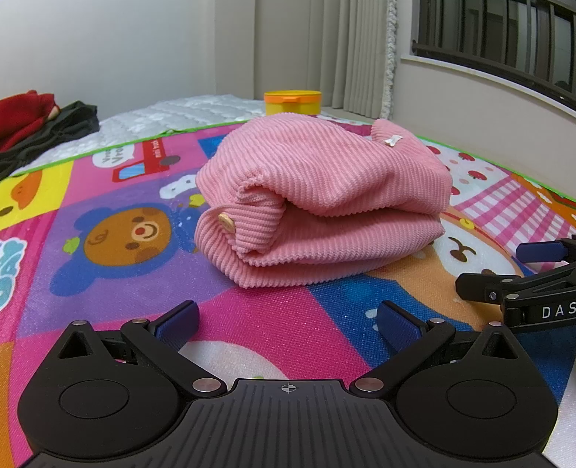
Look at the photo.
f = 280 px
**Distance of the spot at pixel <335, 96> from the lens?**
161.3 centimeters

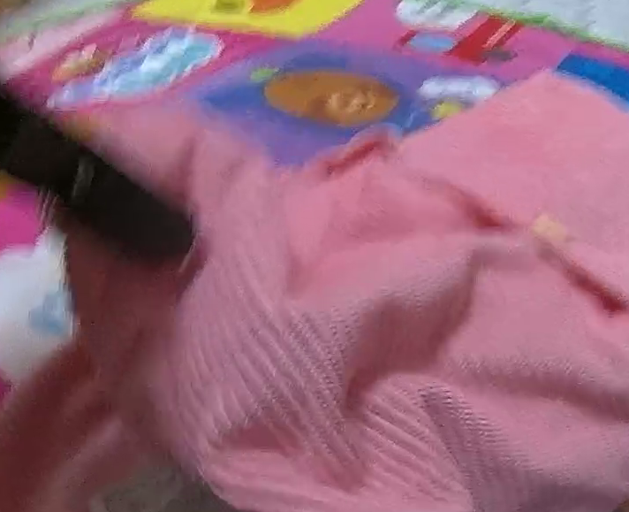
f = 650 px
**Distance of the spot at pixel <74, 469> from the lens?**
15.8 centimeters

